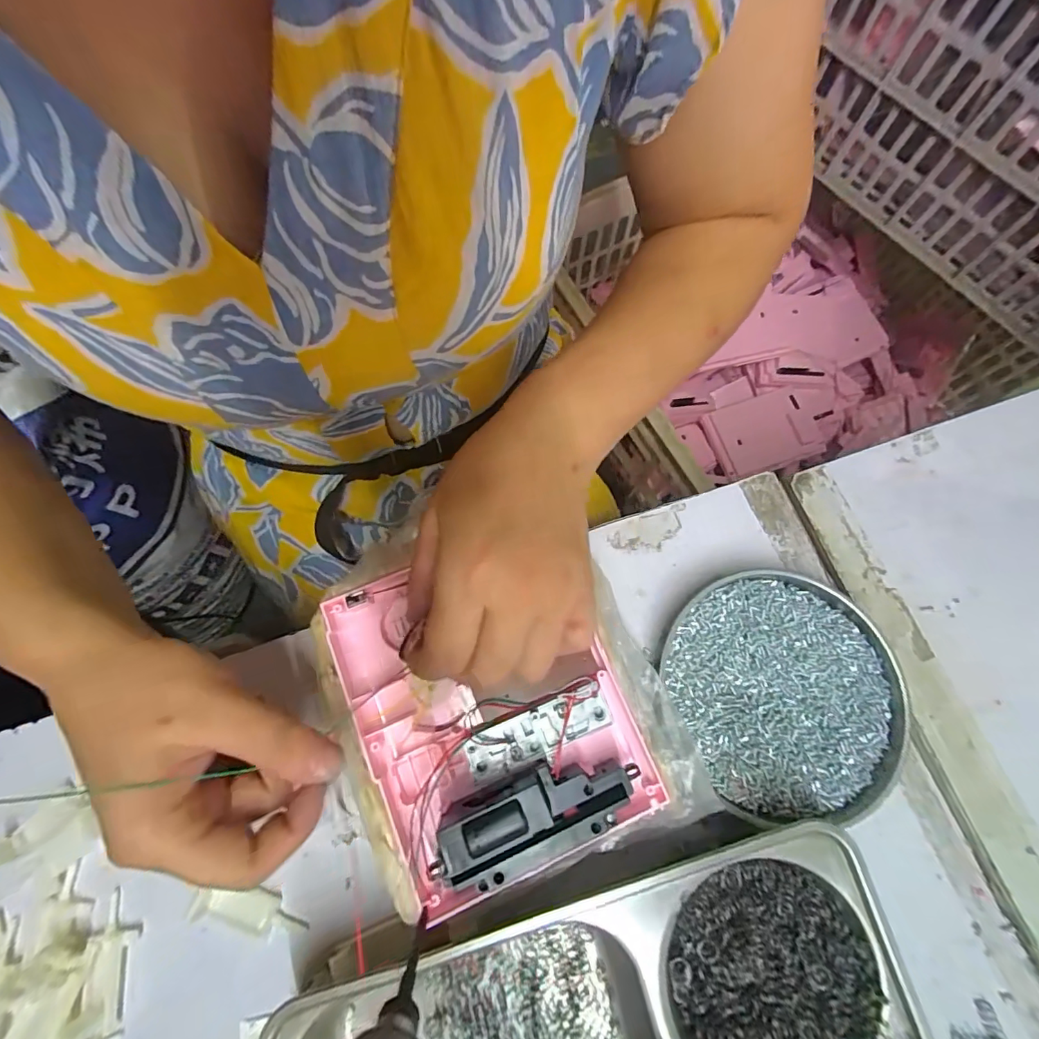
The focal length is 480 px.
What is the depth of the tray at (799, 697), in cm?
27.5
